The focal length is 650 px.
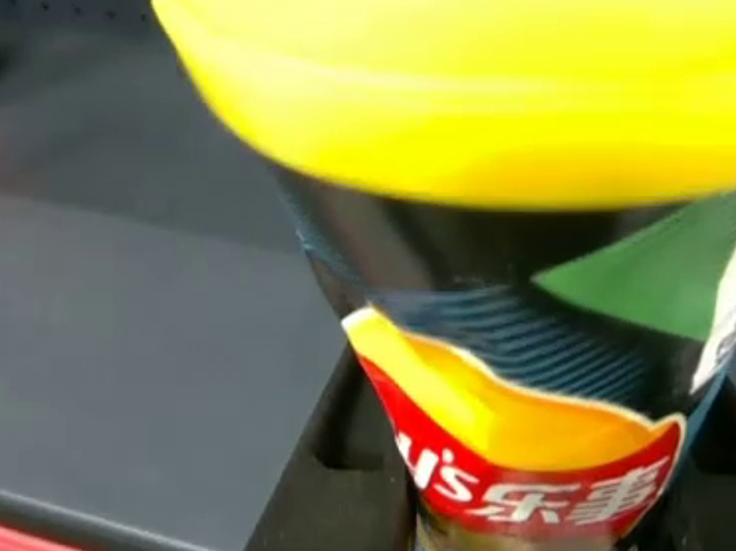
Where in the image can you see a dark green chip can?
(520, 320)

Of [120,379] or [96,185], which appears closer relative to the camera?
[120,379]

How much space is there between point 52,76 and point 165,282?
20.0 centimetres

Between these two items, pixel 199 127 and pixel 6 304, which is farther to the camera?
pixel 199 127

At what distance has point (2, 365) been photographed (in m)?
0.290

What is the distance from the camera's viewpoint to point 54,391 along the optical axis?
0.279 meters

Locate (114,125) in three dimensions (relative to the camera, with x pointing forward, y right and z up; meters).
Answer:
(0.397, -0.140, 0.084)

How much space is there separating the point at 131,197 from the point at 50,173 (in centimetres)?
5.2

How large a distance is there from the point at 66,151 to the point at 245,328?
170 mm

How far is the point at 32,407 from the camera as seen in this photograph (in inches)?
10.82

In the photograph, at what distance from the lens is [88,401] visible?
10.77 inches

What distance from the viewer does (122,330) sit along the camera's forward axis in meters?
0.297

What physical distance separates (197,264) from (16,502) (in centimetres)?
12.0

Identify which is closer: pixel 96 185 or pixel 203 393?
pixel 203 393

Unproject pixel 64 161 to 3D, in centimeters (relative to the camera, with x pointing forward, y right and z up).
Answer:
(37.9, -15.9, 6.0)

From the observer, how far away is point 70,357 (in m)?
0.289

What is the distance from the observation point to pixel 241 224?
13.17 inches

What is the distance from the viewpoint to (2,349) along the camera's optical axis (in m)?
0.296
